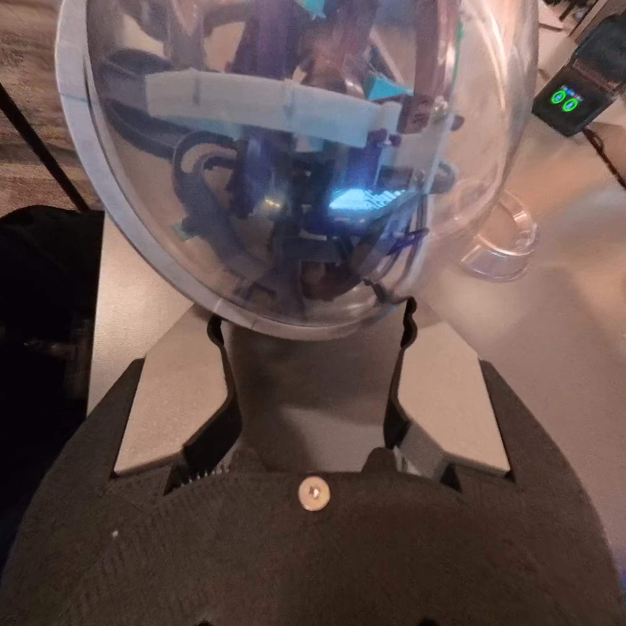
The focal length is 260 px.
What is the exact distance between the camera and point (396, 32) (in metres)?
0.065

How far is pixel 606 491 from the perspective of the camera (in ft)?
0.601

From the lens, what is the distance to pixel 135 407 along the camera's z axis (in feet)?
0.229

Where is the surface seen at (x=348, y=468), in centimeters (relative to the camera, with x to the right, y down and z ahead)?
(2.1, 9.0, 15.3)

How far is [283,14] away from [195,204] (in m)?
0.050

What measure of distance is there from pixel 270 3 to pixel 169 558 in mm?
114

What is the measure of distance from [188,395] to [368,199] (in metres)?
0.076

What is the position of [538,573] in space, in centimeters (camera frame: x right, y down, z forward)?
(3.5, 4.1, 4.1)

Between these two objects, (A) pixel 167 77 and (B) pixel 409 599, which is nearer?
(B) pixel 409 599

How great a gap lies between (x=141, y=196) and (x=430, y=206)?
0.086 m

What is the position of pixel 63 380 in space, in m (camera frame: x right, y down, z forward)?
(-0.213, 0.058, 0.224)

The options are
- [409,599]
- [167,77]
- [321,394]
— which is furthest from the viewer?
[321,394]

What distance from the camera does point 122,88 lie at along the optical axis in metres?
0.066

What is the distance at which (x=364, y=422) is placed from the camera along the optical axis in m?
0.164

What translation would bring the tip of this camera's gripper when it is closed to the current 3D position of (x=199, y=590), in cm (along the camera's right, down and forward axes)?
(-1.6, 5.5, -11.4)

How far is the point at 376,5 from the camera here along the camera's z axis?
63 millimetres

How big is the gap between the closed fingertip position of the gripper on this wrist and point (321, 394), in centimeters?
6.7

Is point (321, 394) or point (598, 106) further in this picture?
point (598, 106)

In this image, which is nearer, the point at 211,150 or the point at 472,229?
the point at 211,150

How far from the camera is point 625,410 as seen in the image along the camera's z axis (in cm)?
21.3

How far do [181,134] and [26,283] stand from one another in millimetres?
246

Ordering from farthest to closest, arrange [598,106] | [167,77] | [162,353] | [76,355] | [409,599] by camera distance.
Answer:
[598,106], [76,355], [162,353], [167,77], [409,599]

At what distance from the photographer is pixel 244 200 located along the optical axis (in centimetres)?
7.6

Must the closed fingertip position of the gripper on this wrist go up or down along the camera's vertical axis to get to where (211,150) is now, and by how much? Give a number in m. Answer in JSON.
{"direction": "up", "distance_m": 0.029}

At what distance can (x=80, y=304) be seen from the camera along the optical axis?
0.260m

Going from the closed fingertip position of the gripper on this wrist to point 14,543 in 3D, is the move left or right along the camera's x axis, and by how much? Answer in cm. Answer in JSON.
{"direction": "left", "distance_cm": 5.2}

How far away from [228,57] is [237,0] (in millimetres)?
11
